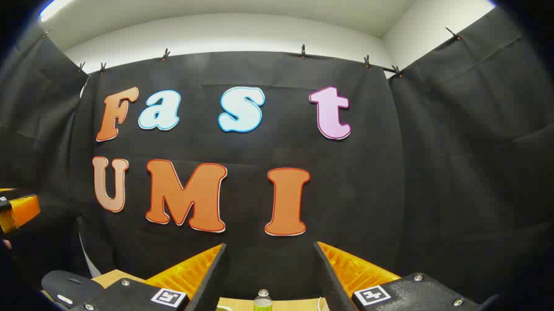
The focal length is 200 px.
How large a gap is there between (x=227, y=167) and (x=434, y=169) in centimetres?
91.4

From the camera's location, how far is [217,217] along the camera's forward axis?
2.423ft

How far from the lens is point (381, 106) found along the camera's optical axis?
93.4 centimetres

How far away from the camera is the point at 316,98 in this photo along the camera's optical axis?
2.933 ft

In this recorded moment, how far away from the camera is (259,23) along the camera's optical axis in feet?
5.151

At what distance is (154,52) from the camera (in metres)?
1.343

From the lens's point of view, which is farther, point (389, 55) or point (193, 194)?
point (389, 55)

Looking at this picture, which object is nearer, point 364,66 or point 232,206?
point 232,206

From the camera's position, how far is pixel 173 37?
1.379 m

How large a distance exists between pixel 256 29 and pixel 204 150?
157.9 cm

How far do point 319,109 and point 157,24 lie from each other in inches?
78.95

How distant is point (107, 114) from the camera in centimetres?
80.0

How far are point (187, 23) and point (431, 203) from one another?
2.501 metres

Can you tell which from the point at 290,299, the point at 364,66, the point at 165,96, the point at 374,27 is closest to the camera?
the point at 290,299

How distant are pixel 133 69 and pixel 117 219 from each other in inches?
40.07

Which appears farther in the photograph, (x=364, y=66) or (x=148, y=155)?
(x=364, y=66)

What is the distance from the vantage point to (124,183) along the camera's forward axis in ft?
2.399

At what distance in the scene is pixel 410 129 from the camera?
0.848 metres

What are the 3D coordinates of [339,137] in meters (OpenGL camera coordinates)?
(0.287, 0.091, -0.866)

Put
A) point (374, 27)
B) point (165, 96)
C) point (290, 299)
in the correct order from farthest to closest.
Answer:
point (374, 27)
point (165, 96)
point (290, 299)

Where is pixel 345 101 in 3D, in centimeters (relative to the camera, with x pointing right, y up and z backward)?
(34.4, 30.6, -91.4)

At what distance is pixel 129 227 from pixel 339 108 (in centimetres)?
124.1

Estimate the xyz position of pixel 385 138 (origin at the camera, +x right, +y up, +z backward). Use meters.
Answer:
(0.546, 0.097, -0.882)
